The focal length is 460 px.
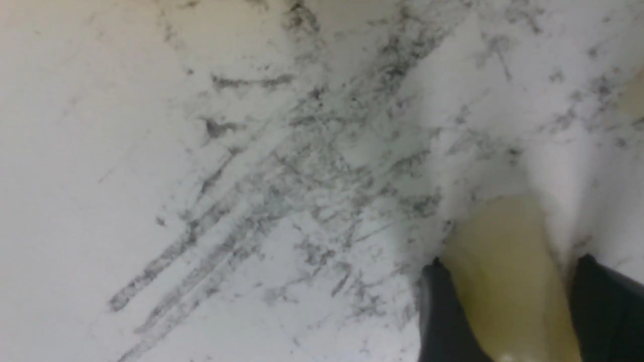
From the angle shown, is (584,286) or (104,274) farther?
(104,274)

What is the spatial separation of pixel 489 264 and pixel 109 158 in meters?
0.100

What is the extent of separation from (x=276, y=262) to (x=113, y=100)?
58 mm

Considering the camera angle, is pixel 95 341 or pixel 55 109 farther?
pixel 95 341

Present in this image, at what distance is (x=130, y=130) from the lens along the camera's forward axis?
0.380ft

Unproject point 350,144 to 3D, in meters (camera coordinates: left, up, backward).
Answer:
(-0.005, 0.011, -0.114)

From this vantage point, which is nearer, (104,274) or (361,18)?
(361,18)

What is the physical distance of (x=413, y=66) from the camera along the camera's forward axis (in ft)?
0.353

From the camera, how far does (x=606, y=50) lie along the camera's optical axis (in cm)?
10.5

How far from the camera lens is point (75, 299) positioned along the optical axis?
132 mm

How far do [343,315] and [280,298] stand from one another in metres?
0.018

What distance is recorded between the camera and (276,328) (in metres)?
0.131

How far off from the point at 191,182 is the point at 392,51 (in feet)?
0.198

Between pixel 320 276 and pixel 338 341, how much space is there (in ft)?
0.069

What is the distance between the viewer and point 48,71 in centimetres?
11.2

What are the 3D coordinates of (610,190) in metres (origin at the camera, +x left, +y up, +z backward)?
(-0.069, 0.000, -0.114)

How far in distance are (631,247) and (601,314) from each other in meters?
0.033

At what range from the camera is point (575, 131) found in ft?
0.362

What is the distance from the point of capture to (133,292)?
0.130 metres

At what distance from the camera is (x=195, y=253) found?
0.410 feet

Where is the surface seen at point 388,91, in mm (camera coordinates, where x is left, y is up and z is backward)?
(-14, 24, -110)
